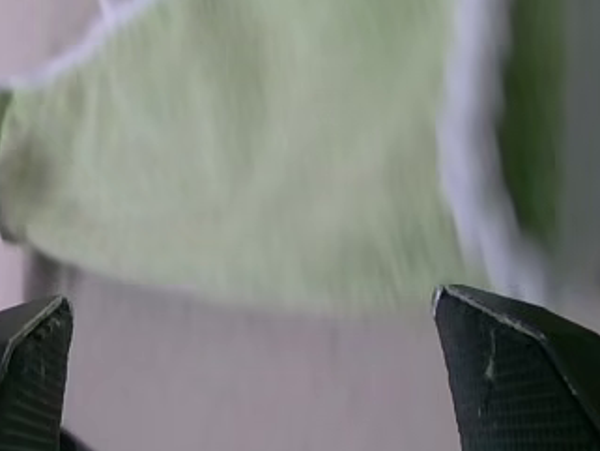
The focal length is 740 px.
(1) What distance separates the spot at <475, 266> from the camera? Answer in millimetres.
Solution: 130 mm
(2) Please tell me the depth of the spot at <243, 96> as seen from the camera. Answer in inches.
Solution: 8.4 in
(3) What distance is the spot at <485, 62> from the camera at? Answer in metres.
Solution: 0.125 m
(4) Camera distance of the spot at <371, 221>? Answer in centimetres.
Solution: 15.6 cm
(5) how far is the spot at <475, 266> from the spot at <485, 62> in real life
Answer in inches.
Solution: 1.3 in
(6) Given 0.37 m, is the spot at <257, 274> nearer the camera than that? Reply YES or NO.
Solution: YES
